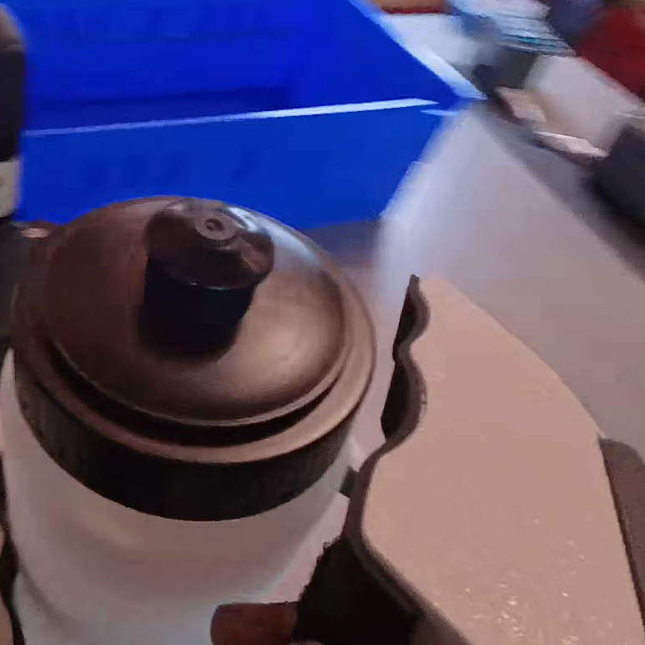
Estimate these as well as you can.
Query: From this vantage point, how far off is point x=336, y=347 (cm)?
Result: 11.6cm
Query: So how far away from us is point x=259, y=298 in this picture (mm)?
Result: 116mm
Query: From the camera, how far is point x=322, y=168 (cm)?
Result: 43.4cm
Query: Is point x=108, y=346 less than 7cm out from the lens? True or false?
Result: False
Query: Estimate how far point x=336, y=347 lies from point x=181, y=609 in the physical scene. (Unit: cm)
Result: 6.2cm
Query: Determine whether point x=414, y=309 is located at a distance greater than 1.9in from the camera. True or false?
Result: True
